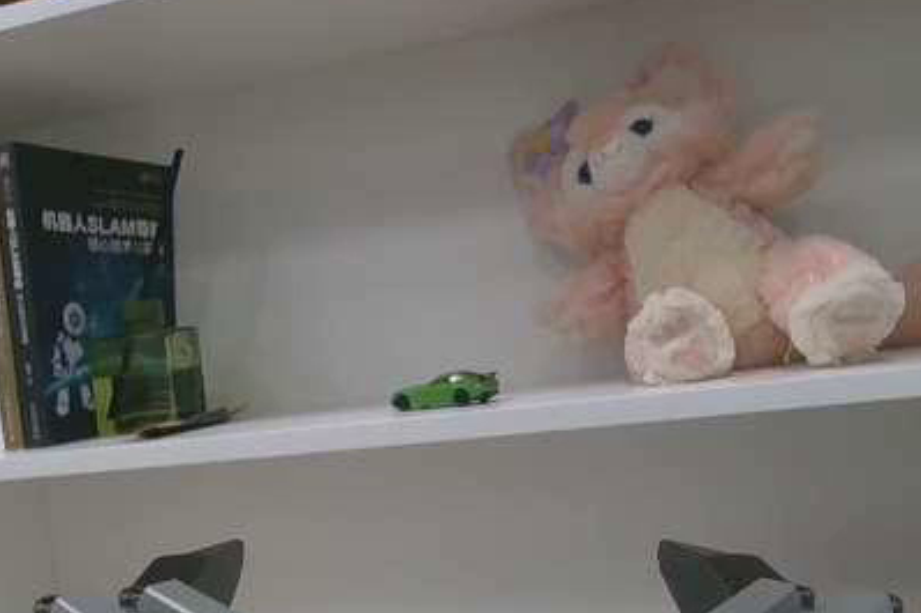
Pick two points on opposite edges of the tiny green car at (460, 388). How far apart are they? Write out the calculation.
Real size ≈ 7.8 cm
Edges: (393, 394), (497, 385)
Apparent size = √((497 - 393)² + (394 - 385)²) = 104 px
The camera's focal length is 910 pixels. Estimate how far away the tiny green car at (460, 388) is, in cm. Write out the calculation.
Distance from the camera = focal length · real size / apparent size = 910 · 7.8 / 104 = 68.2 cm
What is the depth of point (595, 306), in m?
0.72
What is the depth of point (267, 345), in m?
0.90
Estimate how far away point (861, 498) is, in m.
0.76
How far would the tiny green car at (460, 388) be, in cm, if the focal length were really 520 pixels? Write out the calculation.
Distance from the camera = focal length · real size / apparent size = 520 · 7.8 / 104 = 39.0 cm
